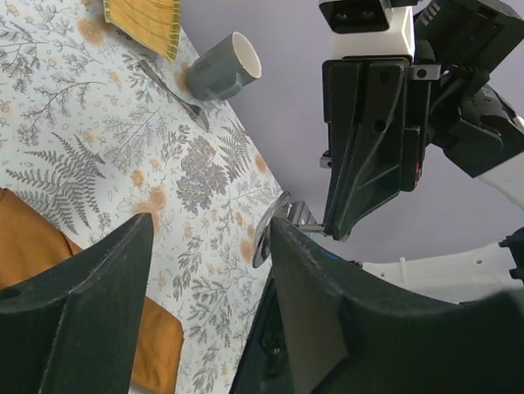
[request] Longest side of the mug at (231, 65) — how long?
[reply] 130mm.
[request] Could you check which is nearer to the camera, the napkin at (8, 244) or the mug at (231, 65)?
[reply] The napkin.
